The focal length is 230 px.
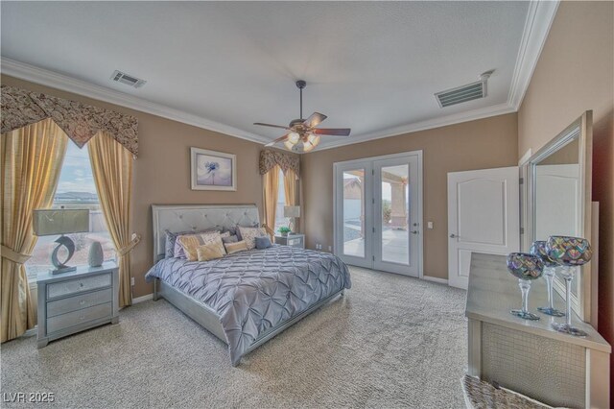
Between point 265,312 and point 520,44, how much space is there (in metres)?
3.51

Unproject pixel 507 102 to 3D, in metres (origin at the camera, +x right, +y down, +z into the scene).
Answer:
(2.92, -1.49, 3.38)

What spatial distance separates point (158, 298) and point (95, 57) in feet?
10.2

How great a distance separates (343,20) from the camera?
1.90m

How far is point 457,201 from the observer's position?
3.85 meters

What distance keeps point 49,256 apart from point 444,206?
5.64m

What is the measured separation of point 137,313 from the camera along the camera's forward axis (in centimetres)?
304

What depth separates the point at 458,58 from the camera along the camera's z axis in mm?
2395

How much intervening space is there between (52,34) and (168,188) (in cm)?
210

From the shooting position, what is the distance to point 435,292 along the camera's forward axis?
3.71 m

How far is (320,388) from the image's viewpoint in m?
1.83

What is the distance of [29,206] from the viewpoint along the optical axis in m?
2.53

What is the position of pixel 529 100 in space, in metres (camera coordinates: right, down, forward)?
(2.59, -1.21, 2.71)

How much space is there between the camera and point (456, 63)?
8.18 feet

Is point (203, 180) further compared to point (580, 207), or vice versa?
point (203, 180)

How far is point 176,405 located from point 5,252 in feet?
8.07

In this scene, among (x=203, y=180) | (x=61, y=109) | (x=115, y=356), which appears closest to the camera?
(x=115, y=356)

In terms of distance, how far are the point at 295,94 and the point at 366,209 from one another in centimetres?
286

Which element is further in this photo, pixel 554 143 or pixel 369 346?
pixel 369 346

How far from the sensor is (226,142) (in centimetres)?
454

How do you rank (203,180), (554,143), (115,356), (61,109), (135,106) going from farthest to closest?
(203,180) > (135,106) > (61,109) > (115,356) > (554,143)

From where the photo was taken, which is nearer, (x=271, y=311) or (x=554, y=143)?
(x=554, y=143)

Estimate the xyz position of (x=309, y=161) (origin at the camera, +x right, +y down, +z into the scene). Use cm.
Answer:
(6, -110, 597)
